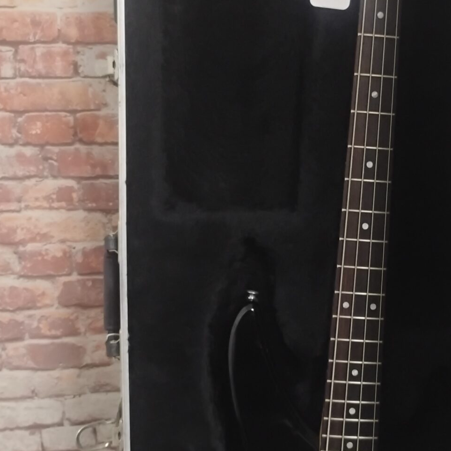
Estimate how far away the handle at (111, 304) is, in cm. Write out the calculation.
Endpoints: (111, 234), (112, 359)
Actual span ≈ 13.4 cm
Apparent span = √((112 - 111)² + (359 - 234)²) = 125 px
Focal length ≈ 970 px
Depth = focal length × actual span / apparent span = 970 × 13.4 / 125 = 104.0 cm
